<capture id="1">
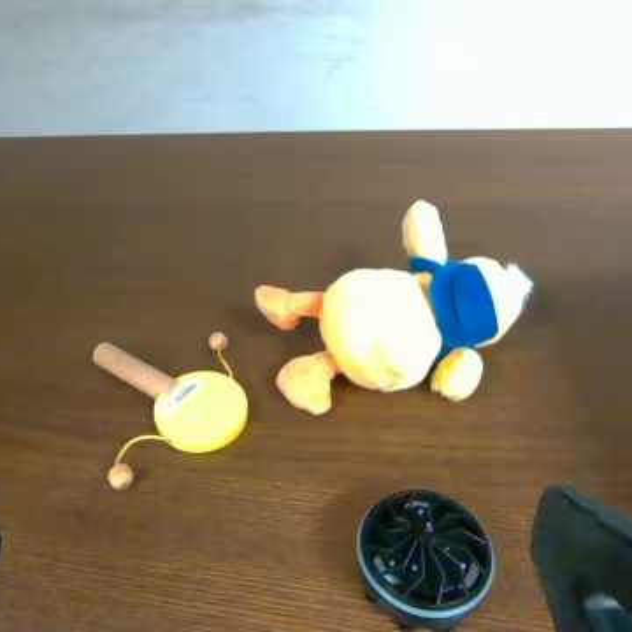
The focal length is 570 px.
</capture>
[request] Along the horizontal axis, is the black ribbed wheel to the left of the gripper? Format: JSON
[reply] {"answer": false}
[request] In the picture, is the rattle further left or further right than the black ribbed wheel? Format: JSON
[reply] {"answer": "left"}
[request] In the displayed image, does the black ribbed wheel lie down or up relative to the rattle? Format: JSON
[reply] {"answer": "down"}
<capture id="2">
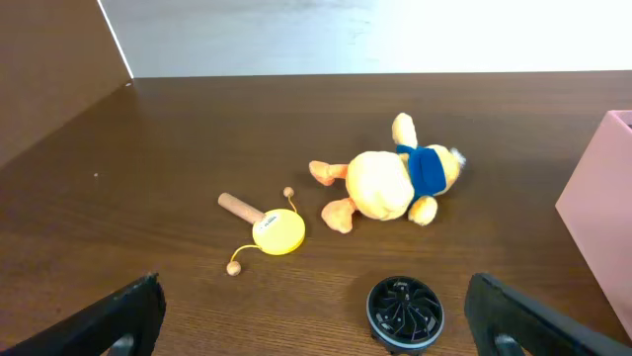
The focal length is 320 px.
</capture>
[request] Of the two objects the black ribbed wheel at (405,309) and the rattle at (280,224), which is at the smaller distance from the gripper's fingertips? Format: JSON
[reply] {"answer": "black ribbed wheel"}
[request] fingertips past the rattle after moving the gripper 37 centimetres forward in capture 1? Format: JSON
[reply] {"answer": true}
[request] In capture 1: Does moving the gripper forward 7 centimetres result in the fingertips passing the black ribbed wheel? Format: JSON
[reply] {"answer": false}
